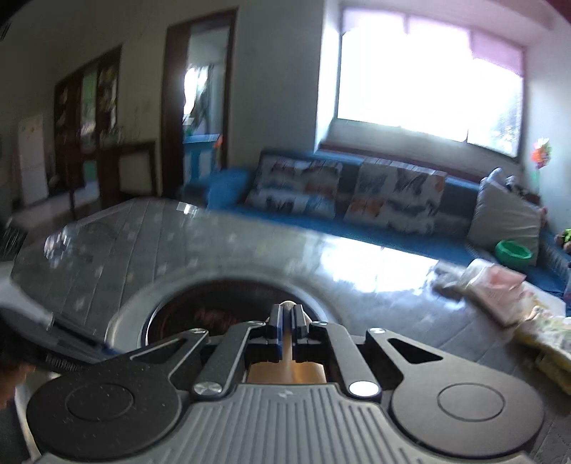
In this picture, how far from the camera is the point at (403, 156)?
1.926 meters

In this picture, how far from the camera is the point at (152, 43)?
1.882 meters

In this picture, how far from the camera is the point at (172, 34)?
1.825 meters

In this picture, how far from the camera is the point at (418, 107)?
2.059 meters

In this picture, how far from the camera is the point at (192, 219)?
0.627 meters

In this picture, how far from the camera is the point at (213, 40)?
2.963 meters

